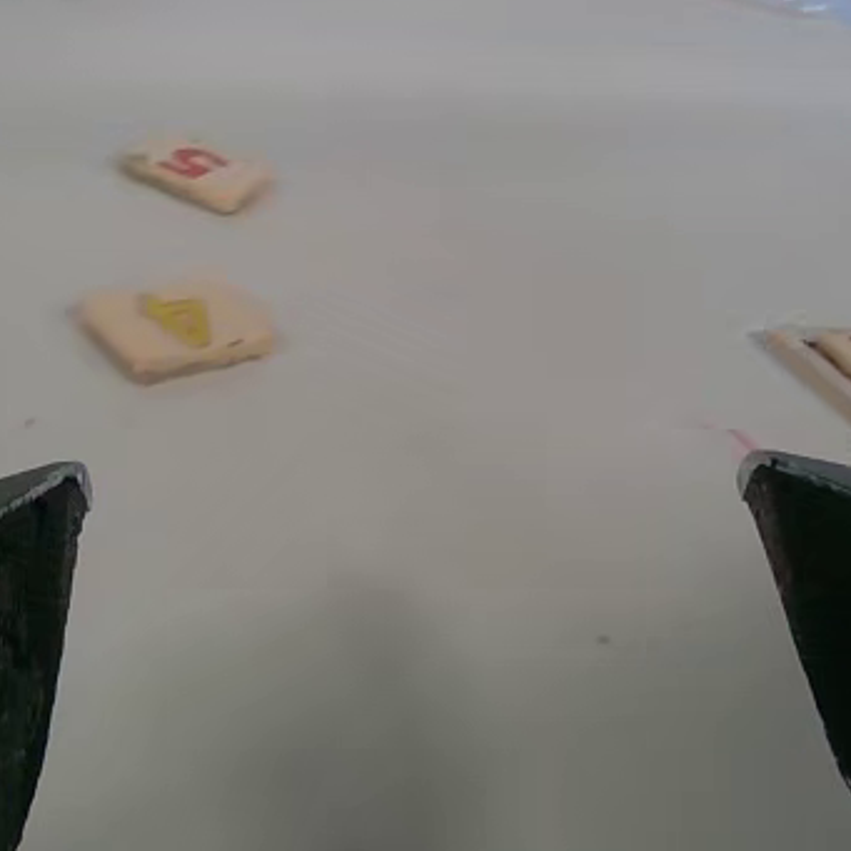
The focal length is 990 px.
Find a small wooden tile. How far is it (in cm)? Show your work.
Location: (195, 170)
Edges: (131, 151), (261, 194)
Size in the image = √((261 - 131)² + (194 - 151)²) = 137 px
Physical size ≈ 4.1 cm
Distance = focal length · physical size / size in the image = 990 · 4.1 / 137 = 29.6 cm
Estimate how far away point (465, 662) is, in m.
0.162
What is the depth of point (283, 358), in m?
0.223
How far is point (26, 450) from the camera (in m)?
0.177
